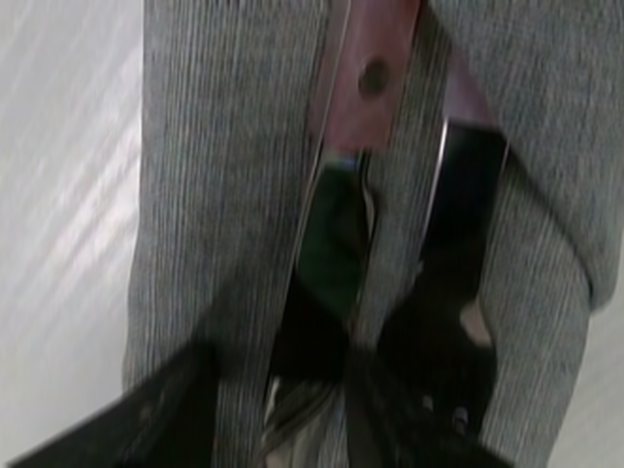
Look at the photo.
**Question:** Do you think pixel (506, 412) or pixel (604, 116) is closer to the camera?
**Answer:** Pixel (604, 116)

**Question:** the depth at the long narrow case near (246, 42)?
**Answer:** 12.2 centimetres

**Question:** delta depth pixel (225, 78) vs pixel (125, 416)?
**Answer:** 2.3 centimetres

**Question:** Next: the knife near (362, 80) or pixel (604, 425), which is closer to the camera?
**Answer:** The knife near (362, 80)

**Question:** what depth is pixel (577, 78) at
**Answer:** 11.7 centimetres

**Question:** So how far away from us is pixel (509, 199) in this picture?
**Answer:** 12.8 centimetres

